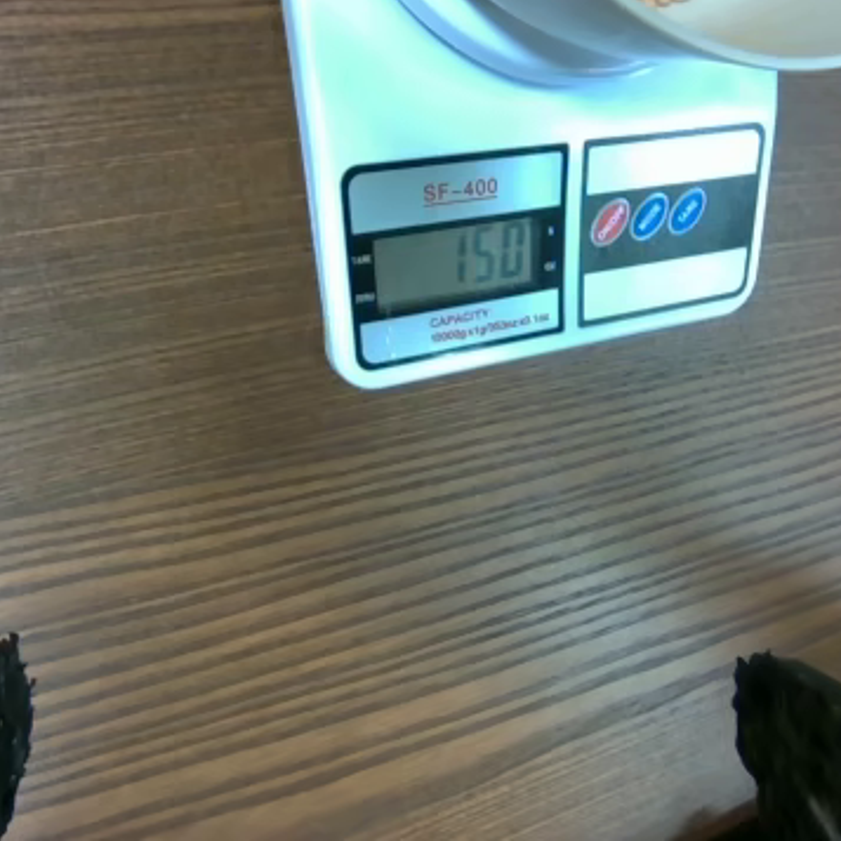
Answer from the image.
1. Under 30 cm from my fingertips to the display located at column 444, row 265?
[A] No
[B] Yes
B
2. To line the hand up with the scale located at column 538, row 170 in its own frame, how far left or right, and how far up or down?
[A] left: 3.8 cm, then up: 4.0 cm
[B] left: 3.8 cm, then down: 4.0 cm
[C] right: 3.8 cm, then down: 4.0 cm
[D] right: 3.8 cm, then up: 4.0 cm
D
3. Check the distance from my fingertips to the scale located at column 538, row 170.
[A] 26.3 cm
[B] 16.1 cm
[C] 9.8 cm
B
